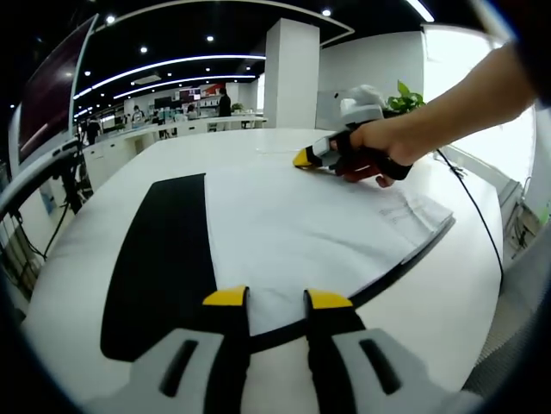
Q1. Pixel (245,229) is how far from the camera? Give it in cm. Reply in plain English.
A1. Relative to the camera, pixel (245,229) sits at a depth of 18.3 cm.

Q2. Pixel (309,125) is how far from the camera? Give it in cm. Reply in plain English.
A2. Relative to the camera, pixel (309,125) sits at a depth of 286.5 cm.

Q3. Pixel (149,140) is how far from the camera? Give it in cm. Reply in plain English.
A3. Relative to the camera, pixel (149,140) sits at a depth of 256.6 cm.

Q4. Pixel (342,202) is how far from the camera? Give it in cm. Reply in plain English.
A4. Relative to the camera, pixel (342,202) sits at a depth of 22.9 cm.

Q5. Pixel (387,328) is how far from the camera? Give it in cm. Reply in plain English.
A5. Relative to the camera, pixel (387,328) sits at a depth of 9.1 cm.

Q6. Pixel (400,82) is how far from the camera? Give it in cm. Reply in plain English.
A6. Relative to the camera, pixel (400,82) sits at a depth of 61.3 cm.

